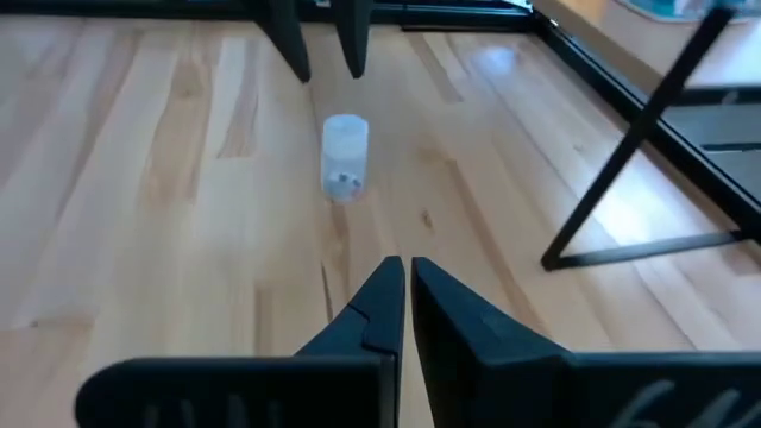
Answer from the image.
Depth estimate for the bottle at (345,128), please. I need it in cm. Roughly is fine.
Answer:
It's about 28 centimeters away.
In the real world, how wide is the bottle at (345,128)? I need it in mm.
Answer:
34 millimeters, roughly.
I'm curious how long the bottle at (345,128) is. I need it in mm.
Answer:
It's 68 millimeters long.
